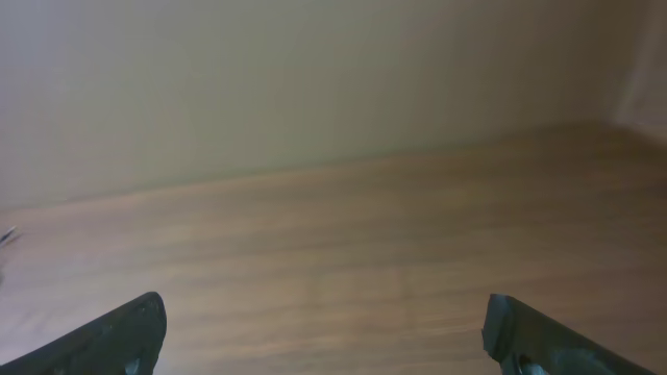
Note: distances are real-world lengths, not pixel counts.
I want to know how far the point at x=463, y=264 is from the point at x=526, y=88.

385 mm

From where this photo was taken, how far away is the point at x=463, y=264?

397 mm

please estimate depth for the point at x=224, y=225

534 mm

is the camera less than 900 mm away from the point at x=434, y=222
(yes/no)

yes

please estimate depth for the point at x=526, y=88

597 mm

